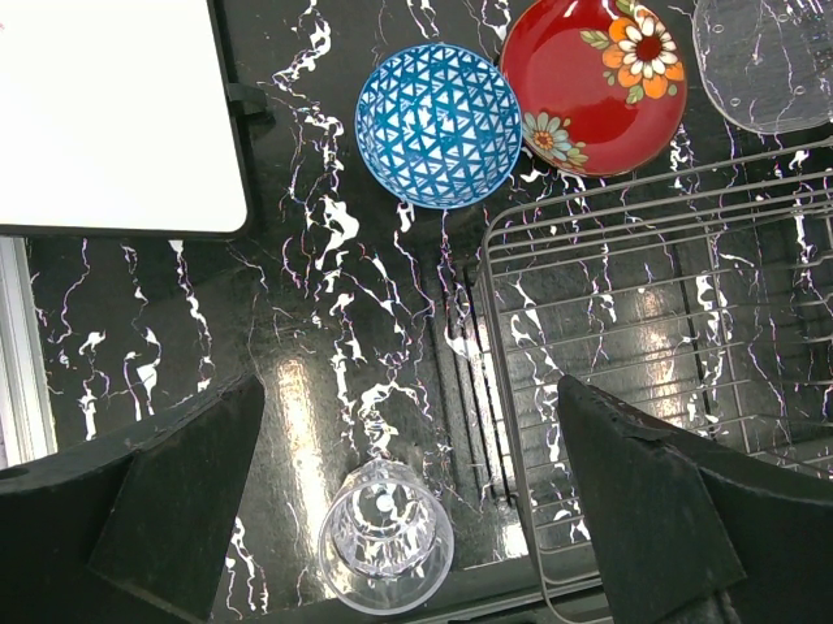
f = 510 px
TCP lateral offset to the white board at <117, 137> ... left by 7 in
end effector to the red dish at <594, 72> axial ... 14 in
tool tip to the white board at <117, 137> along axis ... 8 in
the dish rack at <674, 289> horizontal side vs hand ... right
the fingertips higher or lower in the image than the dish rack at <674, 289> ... lower
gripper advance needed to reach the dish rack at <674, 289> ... 8 in
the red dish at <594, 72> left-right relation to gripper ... right
